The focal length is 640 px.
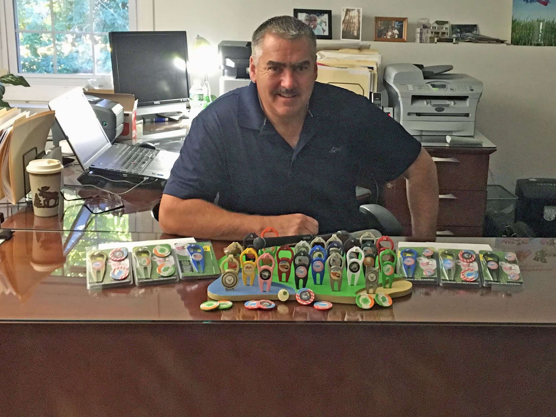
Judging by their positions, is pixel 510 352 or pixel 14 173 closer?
pixel 510 352

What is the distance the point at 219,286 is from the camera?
1261 mm

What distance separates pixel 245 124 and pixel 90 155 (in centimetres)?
66

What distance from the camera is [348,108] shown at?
200 cm

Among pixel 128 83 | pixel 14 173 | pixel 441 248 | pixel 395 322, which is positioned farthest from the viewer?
pixel 128 83

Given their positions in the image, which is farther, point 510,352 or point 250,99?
point 250,99

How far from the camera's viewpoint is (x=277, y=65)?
184 centimetres

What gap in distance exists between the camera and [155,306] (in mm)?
1206

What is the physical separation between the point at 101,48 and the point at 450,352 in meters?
3.11

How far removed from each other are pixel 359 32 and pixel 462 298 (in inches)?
100

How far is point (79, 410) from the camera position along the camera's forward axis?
1.18 metres

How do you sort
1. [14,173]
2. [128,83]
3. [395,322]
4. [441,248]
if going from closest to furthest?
[395,322] < [441,248] < [14,173] < [128,83]

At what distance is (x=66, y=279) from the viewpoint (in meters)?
1.33

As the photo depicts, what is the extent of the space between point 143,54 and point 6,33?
0.99m

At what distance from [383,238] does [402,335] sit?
0.30 metres

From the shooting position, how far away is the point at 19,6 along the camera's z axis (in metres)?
3.65

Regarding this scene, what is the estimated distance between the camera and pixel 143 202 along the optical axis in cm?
201

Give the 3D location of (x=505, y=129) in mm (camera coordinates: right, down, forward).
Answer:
(1317, -456, 3707)

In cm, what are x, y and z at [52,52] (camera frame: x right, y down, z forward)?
(-130, -90, 373)

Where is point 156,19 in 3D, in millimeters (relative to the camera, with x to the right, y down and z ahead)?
(-674, -1044, 3559)

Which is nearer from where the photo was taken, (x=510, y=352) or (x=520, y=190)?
(x=510, y=352)

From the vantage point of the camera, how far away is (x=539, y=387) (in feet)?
3.92

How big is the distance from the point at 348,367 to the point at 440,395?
18 centimetres
